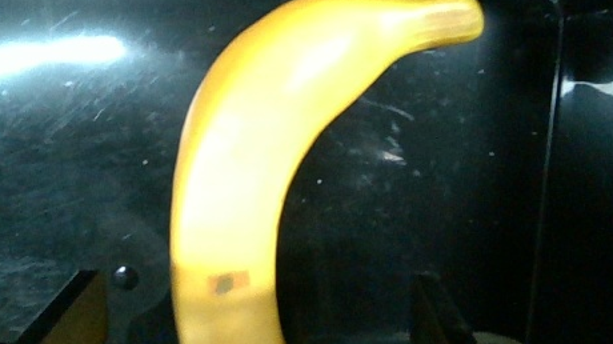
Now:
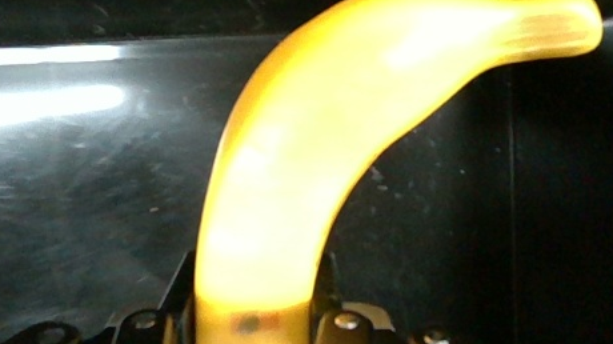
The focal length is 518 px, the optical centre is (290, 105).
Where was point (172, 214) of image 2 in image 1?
[165, 168]
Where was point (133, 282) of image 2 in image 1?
[117, 238]
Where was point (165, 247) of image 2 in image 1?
[155, 203]
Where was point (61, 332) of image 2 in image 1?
on the gripper
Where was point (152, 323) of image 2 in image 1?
on the gripper
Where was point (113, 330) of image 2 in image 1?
on the gripper
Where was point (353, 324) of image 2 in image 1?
on the gripper
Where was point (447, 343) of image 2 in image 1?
on the gripper
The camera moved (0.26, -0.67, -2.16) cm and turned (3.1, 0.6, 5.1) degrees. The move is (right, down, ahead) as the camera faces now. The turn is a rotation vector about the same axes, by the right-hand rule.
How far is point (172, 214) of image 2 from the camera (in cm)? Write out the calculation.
In image 1: (165, 168)
Lens distortion: small
With the camera's turn undone = (165, 168) rotated by (-3.1, -0.6, -5.1) degrees = (166, 208)
Shift in x = 166 - 172 = -6 px, too small to triangulate
Depth by eye ≈ 20.3 cm
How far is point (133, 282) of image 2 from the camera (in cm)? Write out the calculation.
In image 1: (117, 238)
Lens distortion: small
With the camera's turn undone = (117, 238) rotated by (-3.1, -0.6, -5.1) degrees = (122, 284)
Shift in x = 122 - 133 = -11 px
Pixels from centre = 122 - 290 = -168 px
Depth = (focal length × move right - pixels from centre × move ahead) / shift = (518 × 0.26 - (-168) × (-2.16)) / (-11) = (134.68 - 362.88) / (-11) = -228.2 / (-11) = 20.7 cm
